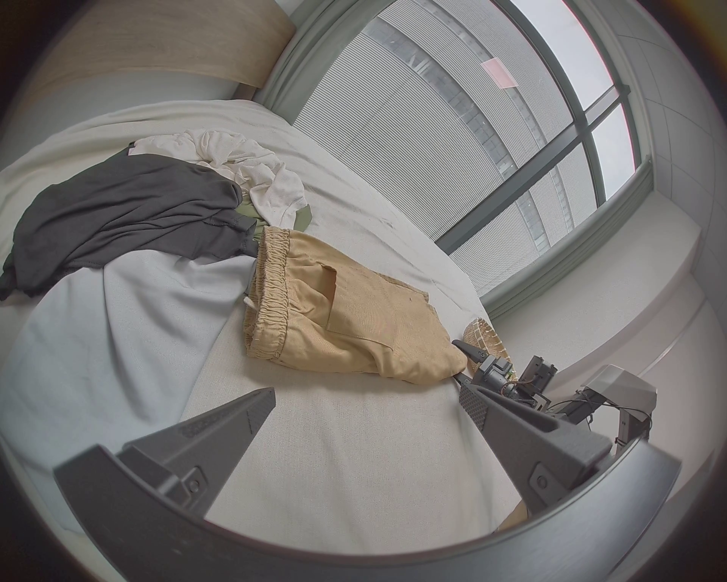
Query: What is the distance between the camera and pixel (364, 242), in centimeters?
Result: about 50.3 centimeters
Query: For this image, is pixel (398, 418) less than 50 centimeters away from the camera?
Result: yes
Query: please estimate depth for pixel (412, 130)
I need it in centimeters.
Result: about 94.8 centimeters
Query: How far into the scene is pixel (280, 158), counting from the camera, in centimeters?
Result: about 46.9 centimeters
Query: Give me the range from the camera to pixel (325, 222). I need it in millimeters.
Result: about 432 millimeters
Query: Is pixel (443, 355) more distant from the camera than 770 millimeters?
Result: no
